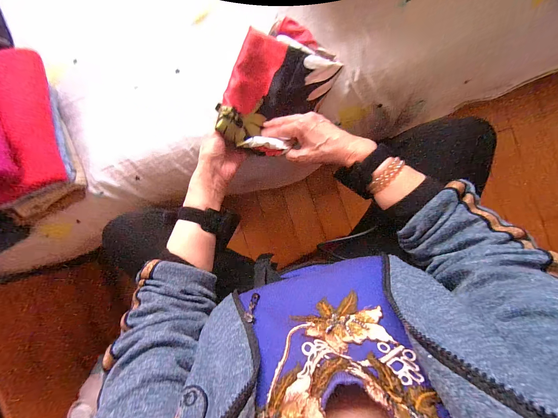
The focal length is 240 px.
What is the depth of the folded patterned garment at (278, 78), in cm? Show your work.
Edge pixels: (303, 25), (237, 147)
Actual size ≈ 23.0 cm
Apparent size = √((303 - 237)² + (147 - 25)²) = 139 px
Distance = focal length · actual size / apparent size = 240 · 23.0 / 139 = 39.7 cm
